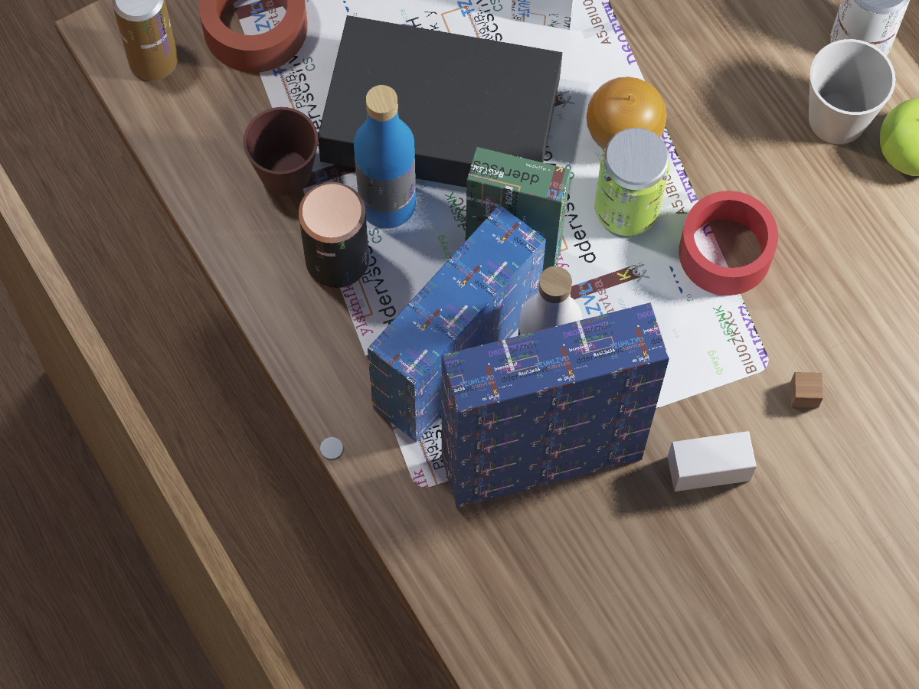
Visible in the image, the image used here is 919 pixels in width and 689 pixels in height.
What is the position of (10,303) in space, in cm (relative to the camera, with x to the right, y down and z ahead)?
(-65.5, -6.0, 317.1)

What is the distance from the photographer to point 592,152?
2299 millimetres

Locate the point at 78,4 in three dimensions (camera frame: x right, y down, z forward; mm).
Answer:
(-588, -525, 3353)

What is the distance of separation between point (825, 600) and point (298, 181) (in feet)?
2.237

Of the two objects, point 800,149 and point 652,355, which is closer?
point 652,355

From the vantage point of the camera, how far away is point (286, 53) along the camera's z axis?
231.9 centimetres

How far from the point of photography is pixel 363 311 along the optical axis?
223.1 centimetres

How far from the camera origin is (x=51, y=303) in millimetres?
1814

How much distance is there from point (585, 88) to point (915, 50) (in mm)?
1169

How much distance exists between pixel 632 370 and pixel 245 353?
1.316 metres

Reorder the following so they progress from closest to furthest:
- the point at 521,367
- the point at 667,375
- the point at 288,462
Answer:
the point at 521,367 → the point at 667,375 → the point at 288,462

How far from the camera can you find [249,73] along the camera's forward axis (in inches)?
91.78

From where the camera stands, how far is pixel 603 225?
226.0cm

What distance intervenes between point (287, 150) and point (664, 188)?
0.403 metres

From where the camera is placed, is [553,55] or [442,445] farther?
[553,55]

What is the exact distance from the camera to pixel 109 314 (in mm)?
3166

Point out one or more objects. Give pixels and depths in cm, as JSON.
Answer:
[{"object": "box", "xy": [454, 318], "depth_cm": 205.0}]

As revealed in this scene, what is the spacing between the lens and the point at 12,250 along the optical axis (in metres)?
1.998
